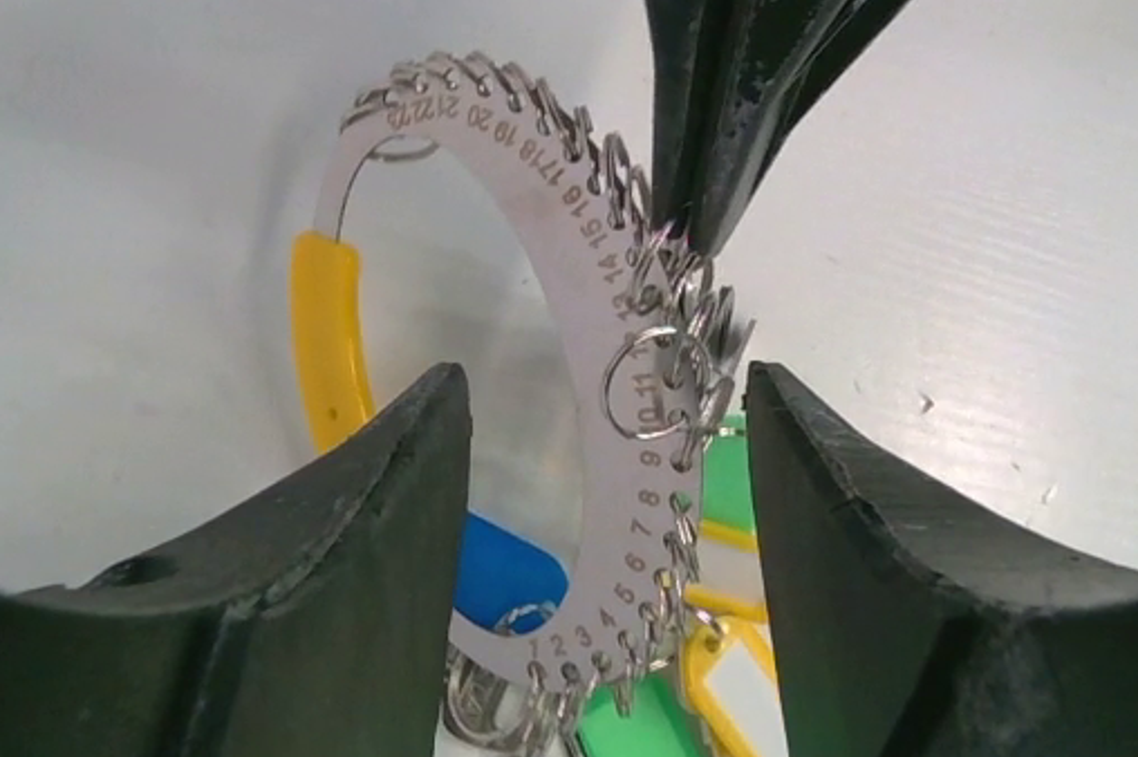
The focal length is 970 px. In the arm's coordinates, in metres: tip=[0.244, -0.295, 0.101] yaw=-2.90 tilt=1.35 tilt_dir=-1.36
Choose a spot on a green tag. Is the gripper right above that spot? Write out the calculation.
Green tag: pixel (644, 746)
Where the gripper would land: (587, 458)
Error right in the picture ≈ 0.017 m
Error up in the picture ≈ -0.049 m
Picture right, in the arm's axes = (cos(yaw), sin(yaw)) = (cos(-2.90), sin(-2.90)) = (-0.971, -0.239)
Picture up, in the arm's axes = (-sin(yaw), cos(yaw)) = (0.239, -0.971)
Move = error right × picture right + error up × picture up = 0.017 × (-0.971, -0.239) + (-0.049) × (0.239, -0.971) = (-0.028, 0.044) m
New position = tip + move = (0.244, -0.295) + (-0.028, 0.044) = (0.216, -0.251) m
Distance to move = √((-0.028)² + 0.044²) = 0.052 m
Lined up (within 0.02 m)? 0.052 ≥ 0.02, so no
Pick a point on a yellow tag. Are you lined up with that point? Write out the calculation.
Yellow tag: pixel (729, 668)
Where the gripper would land: (587, 458)
Error right in the picture ≈ 0.037 m
Error up in the picture ≈ -0.034 m
Picture right, in the arm's axes = (cos(yaw), sin(yaw)) = (cos(-2.90), sin(-2.90)) = (-0.971, -0.239)
Picture up, in the arm's axes = (-sin(yaw), cos(yaw)) = (0.239, -0.971)
Move = error right × picture right + error up × picture up = 0.037 × (-0.971, -0.239) + (-0.034) × (0.239, -0.971) = (-0.044, 0.024) m
New position = tip + move = (0.244, -0.295) + (-0.044, 0.024) = (0.200, -0.271) m
Distance to move = √((-0.044)² + 0.024²) = 0.050 m
Lined up (within 0.02 m)? 0.050 ≥ 0.02, so no
